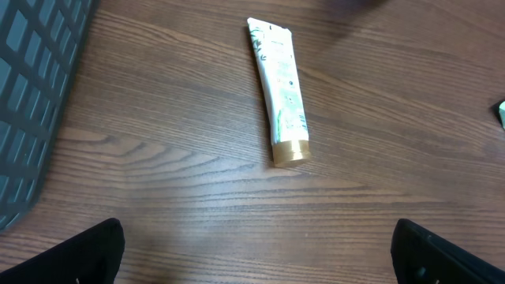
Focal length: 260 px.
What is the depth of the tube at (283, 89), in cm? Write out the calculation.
Actual size ≈ 4.9 cm
Opposite edges: (264, 93), (299, 87)
Size in the image = sqrt((299 - 264)^2 + (93 - 87)^2) = 36 px
Distance from the camera = focal length * actual size / size in the image = 260 * 4.9 / 36 = 35.4 cm
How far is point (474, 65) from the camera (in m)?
0.497
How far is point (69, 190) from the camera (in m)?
0.283
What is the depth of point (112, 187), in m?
0.294
